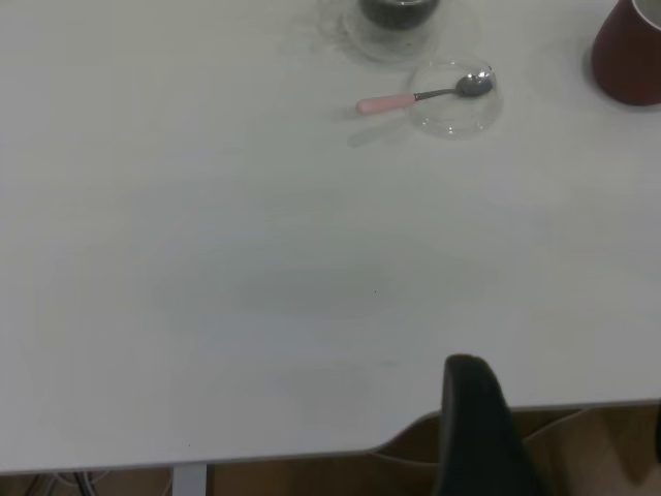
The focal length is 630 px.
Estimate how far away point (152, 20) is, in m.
0.61
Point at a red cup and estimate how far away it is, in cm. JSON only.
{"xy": [627, 43], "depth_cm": 52.2}
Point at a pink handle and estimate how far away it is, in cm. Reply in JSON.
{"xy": [373, 105], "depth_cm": 56.6}
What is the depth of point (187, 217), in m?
0.52
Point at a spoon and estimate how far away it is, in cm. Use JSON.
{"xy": [473, 85], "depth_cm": 57.1}
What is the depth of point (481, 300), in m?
0.49
